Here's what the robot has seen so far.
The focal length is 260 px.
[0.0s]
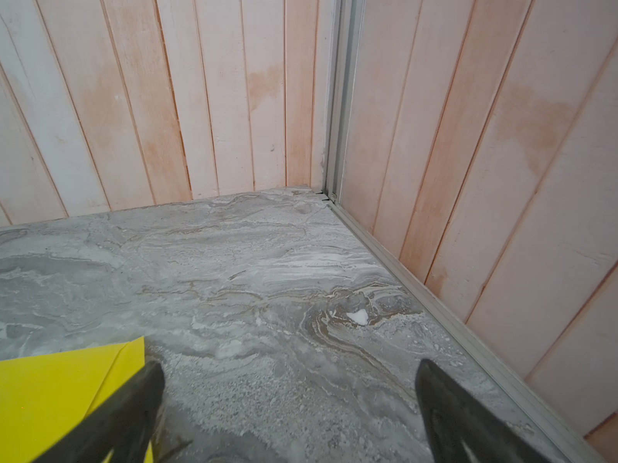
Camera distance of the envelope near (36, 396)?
18.5 centimeters.
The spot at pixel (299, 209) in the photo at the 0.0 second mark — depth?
44.6 centimeters.
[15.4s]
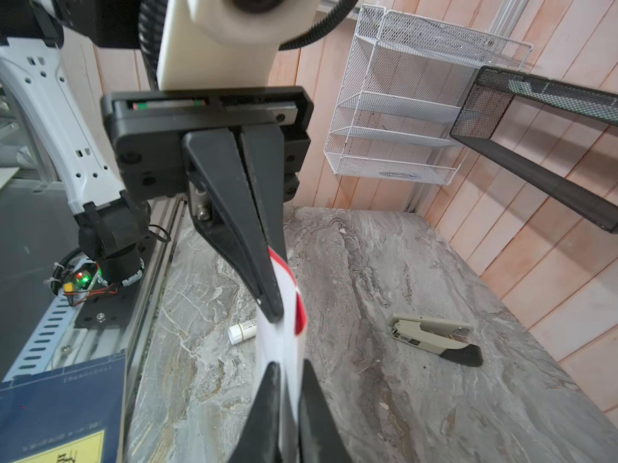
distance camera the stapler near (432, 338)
45.9 centimeters.
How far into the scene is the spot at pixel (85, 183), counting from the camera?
31.8 centimeters.
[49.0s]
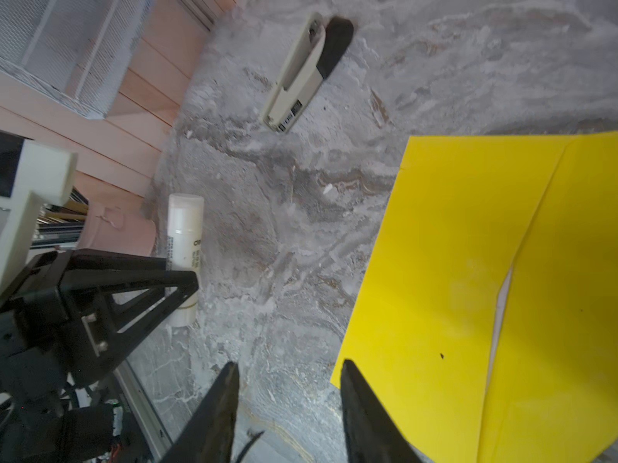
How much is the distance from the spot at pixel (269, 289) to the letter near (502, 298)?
20.6 centimeters.
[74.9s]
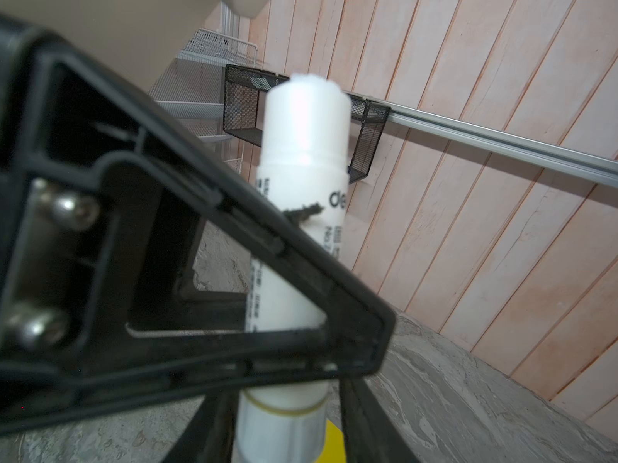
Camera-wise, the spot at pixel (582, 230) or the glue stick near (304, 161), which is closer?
The glue stick near (304, 161).
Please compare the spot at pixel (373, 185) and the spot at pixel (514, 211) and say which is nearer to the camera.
The spot at pixel (514, 211).
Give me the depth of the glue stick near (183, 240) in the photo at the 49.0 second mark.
18.8 centimeters.
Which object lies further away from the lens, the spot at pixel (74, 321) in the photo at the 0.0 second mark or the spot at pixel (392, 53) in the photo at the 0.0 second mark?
The spot at pixel (392, 53) in the photo at the 0.0 second mark.
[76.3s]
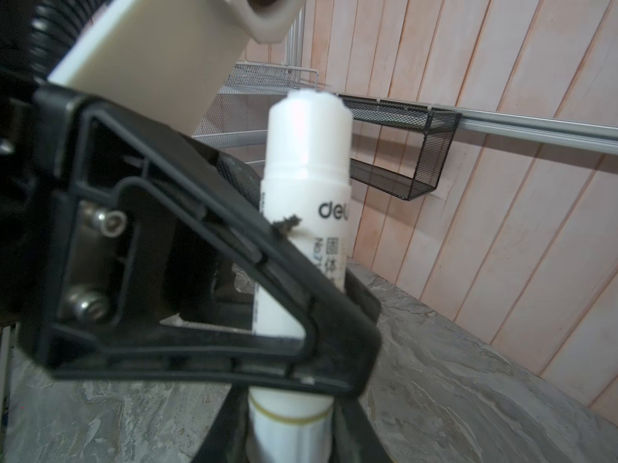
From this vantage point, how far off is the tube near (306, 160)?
6.3 centimeters.
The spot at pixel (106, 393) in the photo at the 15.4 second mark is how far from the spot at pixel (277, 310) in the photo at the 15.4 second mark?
33.8 centimeters.
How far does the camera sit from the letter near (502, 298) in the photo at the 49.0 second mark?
18.2 centimeters.
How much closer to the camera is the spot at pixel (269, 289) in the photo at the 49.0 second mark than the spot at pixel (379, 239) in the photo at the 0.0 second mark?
17.4 centimeters.
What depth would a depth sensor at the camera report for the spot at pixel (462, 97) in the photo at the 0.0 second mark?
29.6 centimeters.
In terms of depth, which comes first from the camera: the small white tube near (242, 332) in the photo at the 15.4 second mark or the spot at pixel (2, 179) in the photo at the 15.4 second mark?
The small white tube near (242, 332) in the photo at the 15.4 second mark.
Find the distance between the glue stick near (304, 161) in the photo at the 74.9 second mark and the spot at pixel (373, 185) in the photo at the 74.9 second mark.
56.5 centimeters.
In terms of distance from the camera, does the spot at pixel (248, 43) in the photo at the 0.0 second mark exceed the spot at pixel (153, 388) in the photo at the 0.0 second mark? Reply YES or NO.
YES.
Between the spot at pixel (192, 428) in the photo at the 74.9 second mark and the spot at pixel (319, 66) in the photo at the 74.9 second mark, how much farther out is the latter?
52.4 centimeters.
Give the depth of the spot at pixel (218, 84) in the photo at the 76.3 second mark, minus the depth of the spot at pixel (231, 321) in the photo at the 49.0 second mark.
-21.3 centimeters.
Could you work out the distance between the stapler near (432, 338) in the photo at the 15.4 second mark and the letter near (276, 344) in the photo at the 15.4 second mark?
43.7 centimeters.
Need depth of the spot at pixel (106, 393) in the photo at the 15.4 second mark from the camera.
29.5 centimeters.
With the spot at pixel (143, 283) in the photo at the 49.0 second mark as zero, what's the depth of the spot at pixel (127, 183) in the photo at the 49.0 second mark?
41.7 centimeters.
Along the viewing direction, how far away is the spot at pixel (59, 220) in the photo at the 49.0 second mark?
35.8 centimeters.
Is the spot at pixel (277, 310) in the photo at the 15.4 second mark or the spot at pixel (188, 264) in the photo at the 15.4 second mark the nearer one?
The spot at pixel (277, 310) in the photo at the 15.4 second mark.
